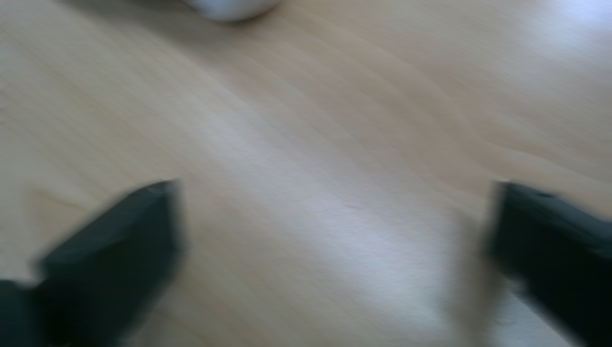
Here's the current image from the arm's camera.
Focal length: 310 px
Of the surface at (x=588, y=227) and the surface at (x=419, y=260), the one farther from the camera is the surface at (x=419, y=260).
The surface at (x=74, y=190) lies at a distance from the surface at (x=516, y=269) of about 0.136 m.
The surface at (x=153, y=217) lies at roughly 0.072 m from the camera.
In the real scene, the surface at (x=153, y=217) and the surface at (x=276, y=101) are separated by 0.067 m, point to point.
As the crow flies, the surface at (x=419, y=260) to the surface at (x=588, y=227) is 0.044 m.
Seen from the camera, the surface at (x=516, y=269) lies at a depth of 0.076 m.
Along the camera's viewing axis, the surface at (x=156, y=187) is 0.077 m out.
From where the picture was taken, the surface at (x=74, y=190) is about 0.107 m away.
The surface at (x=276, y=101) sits 0.123 m from the camera.
